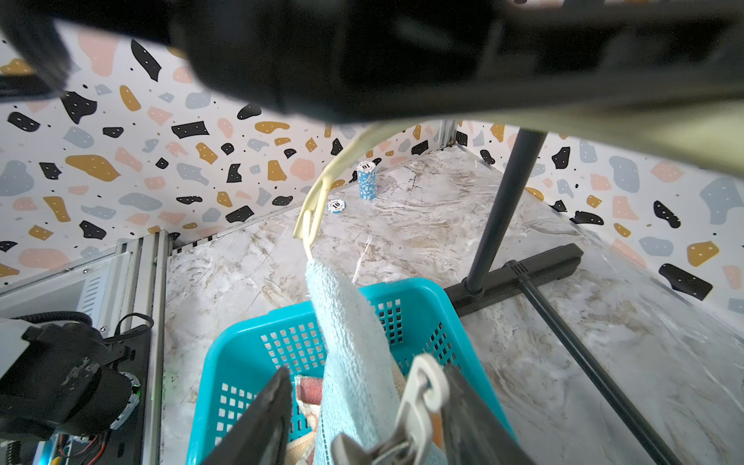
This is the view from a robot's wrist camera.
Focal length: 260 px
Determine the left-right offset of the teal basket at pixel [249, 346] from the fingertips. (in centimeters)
13.2 cm to the left.
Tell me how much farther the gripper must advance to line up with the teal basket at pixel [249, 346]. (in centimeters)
14.2 cm along the approach axis.
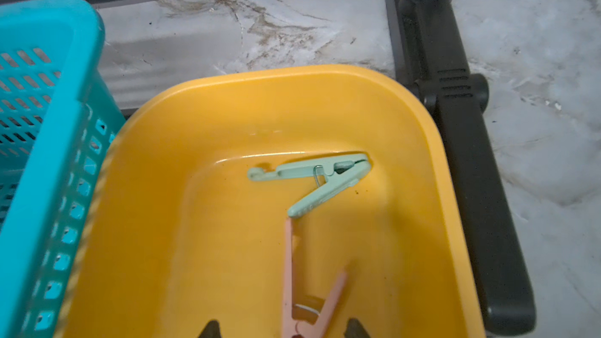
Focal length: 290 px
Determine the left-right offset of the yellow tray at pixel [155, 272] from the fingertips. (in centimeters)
7.6 cm to the left.
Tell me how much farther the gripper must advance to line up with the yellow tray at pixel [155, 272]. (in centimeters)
6.3 cm along the approach axis.
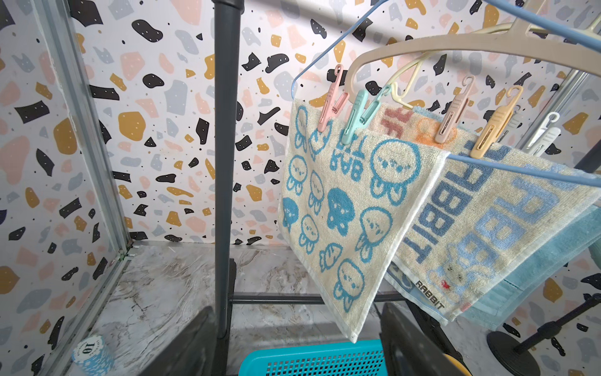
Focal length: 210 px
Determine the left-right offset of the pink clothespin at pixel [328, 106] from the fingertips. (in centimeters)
4.4 cm to the right.
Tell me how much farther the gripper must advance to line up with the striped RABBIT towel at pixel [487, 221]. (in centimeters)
15.8 cm along the approach axis.
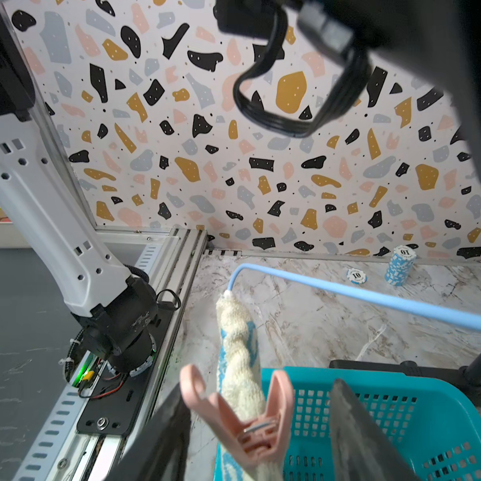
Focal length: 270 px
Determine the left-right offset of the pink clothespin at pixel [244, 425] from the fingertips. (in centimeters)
0.7 cm to the left.
